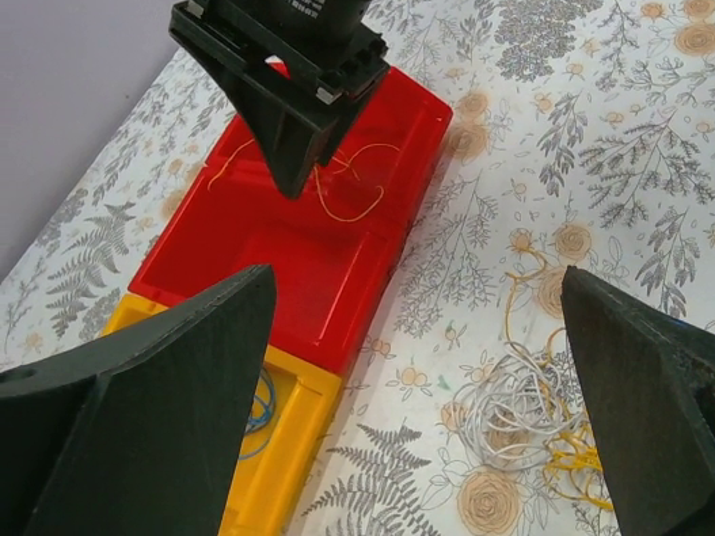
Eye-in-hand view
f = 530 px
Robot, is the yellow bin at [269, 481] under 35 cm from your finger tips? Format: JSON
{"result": true}
